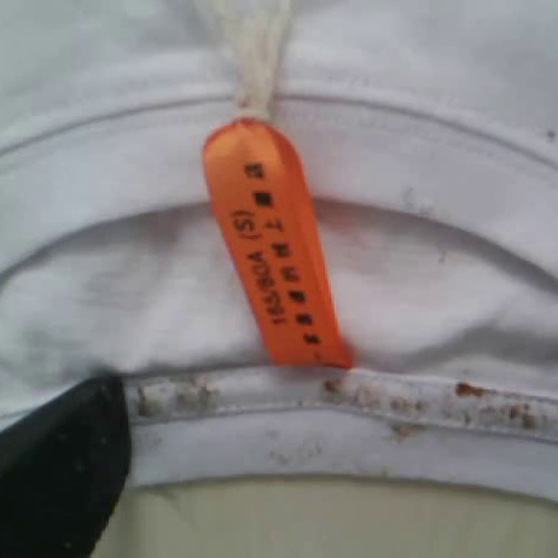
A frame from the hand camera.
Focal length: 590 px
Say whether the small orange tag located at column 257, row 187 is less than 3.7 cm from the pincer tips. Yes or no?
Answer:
no
